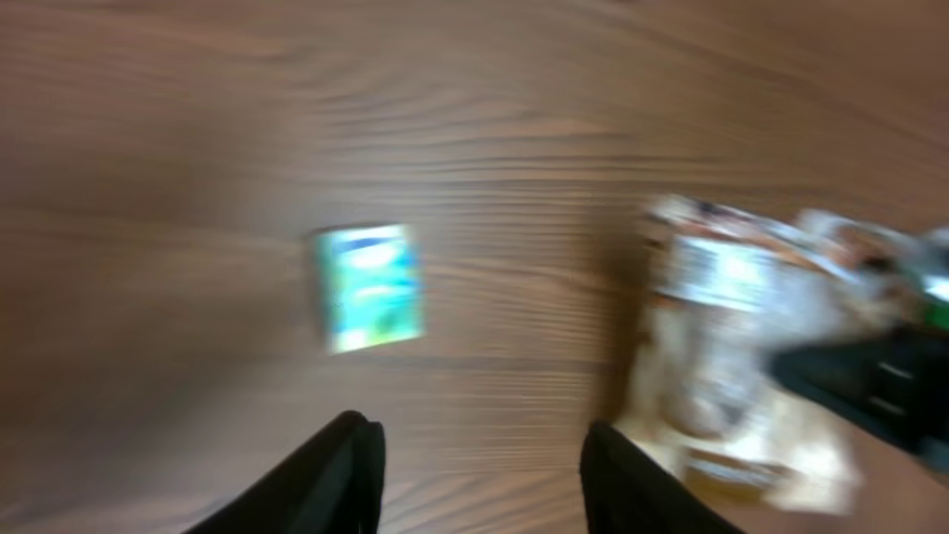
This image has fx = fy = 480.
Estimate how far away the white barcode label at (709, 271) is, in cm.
29.6
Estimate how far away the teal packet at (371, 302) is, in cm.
29.7
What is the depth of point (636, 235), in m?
0.409
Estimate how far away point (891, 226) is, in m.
0.544
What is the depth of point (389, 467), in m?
0.339
